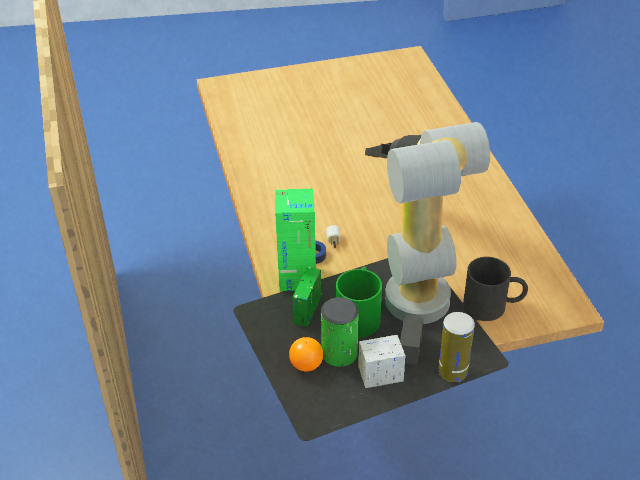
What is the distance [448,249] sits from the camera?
175.0cm

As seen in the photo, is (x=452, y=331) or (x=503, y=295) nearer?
(x=452, y=331)

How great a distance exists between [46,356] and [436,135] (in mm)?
1384

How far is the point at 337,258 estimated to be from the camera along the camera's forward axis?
6.462ft

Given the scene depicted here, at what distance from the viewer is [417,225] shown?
1.709m

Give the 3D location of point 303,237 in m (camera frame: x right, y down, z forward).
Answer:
(-0.031, -0.005, 1.806)

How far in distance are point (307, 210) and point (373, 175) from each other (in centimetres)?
44.1

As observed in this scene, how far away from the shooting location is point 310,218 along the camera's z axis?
5.823 feet

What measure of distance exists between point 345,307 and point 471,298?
0.269 meters

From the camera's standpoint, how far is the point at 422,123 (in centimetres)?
232.3

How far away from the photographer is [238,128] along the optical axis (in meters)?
2.316

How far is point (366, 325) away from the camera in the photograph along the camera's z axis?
1.785 meters

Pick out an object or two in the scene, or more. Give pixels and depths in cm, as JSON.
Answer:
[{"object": "box", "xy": [411, 338], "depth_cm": 173.7}]

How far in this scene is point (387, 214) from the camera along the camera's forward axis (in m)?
2.072

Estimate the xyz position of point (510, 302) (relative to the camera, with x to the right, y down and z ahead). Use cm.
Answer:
(36.6, 12.0, 184.1)

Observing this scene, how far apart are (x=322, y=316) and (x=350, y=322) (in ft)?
0.168

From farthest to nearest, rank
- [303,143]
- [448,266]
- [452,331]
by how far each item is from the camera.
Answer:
1. [303,143]
2. [448,266]
3. [452,331]

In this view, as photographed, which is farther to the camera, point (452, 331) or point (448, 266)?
point (448, 266)
